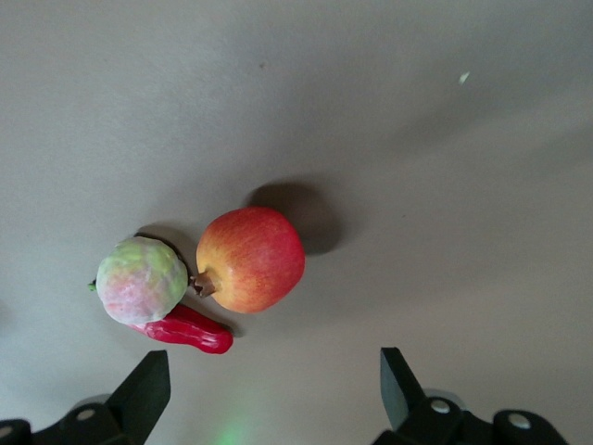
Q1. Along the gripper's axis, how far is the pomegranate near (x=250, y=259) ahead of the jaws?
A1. 7.7 centimeters

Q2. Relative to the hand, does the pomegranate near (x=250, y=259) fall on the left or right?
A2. Left

